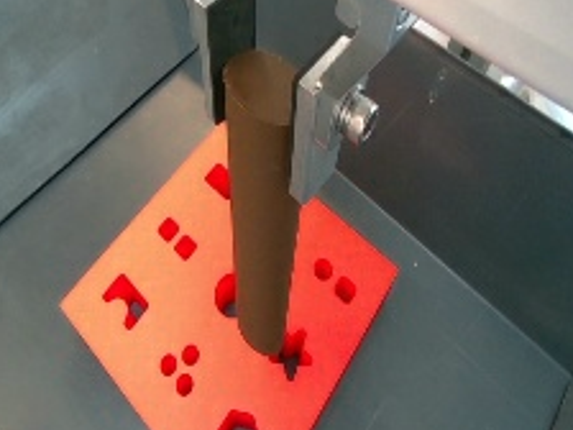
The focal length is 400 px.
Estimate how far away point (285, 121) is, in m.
0.131
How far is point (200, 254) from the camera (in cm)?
39.1
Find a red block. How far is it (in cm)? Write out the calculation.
Pixel: (172, 341)
Endpoints: (119, 238), (322, 410)
Span in the image = √((322 − 119)² + (410 − 238)²) = 266 px
Physical span ≈ 22.8 cm
Depth = focal length × physical span ÷ span in the image = 400 × 22.8 ÷ 266 = 34.3 cm
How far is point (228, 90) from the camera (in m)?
0.137
